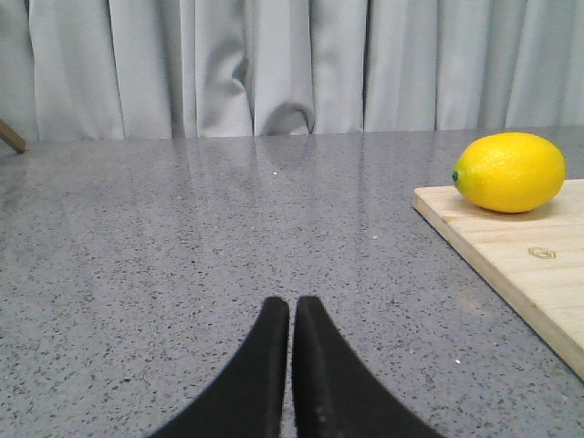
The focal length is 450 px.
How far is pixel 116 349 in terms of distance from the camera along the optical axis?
0.812ft

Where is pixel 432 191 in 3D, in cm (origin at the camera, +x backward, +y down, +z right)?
(-41.8, -0.9, 12.9)

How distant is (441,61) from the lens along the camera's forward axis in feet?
2.361

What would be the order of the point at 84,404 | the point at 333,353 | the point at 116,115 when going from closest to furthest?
the point at 333,353
the point at 84,404
the point at 116,115

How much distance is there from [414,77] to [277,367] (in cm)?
69.0

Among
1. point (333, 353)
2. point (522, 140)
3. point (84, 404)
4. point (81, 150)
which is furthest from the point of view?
point (81, 150)

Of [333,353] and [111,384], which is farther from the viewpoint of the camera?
[111,384]

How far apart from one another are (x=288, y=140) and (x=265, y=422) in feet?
2.063

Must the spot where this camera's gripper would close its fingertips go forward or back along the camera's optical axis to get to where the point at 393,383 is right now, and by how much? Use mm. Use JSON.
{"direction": "forward", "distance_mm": 105}

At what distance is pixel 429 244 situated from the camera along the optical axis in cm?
35.8

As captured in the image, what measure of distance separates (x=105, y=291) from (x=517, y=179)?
0.303 meters

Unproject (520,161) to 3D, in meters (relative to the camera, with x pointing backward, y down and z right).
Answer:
(-0.336, -0.029, 0.169)

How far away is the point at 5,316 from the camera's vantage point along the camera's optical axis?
279 mm

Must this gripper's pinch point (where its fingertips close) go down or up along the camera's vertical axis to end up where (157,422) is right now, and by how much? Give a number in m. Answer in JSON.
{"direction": "down", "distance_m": 0.066}

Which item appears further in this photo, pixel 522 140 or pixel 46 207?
pixel 46 207

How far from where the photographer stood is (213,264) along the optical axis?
13.13 inches

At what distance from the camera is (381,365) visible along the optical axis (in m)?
0.233

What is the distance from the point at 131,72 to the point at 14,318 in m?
0.476

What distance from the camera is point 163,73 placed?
0.685 metres

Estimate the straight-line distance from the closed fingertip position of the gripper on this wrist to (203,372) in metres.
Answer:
0.134

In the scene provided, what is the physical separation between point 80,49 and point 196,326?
0.544m

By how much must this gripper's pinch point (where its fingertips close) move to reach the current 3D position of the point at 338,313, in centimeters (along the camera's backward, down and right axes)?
(-15.8, 3.6, 2.8)

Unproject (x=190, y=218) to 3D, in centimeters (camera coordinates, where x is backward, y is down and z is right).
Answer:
(-41.3, 1.6, -9.4)

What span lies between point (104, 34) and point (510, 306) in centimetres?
62.6

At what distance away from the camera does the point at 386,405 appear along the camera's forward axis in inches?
2.74

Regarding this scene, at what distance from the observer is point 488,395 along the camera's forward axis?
0.702 ft

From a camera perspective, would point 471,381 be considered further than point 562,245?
No
